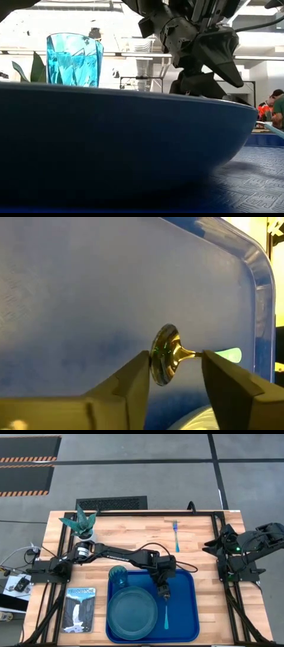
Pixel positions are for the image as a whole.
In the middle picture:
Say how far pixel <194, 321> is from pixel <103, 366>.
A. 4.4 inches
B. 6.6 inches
A

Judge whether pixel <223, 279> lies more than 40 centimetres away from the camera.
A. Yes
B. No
B

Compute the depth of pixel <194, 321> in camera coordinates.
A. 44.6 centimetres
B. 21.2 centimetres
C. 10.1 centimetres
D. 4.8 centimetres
B

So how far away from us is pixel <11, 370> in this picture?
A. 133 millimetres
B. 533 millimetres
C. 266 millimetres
A

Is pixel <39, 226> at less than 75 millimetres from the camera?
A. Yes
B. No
B

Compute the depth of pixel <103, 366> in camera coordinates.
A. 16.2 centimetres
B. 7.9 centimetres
A

